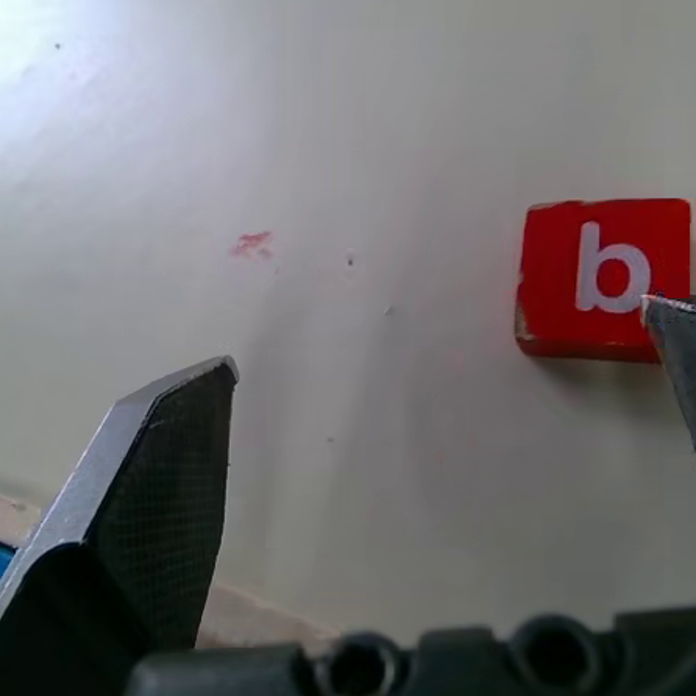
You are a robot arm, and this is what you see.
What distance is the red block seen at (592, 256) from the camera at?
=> About 12 cm from the camera.
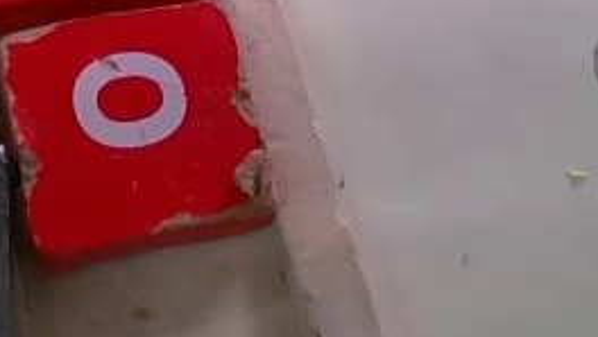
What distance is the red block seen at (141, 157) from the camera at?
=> About 11 cm from the camera.
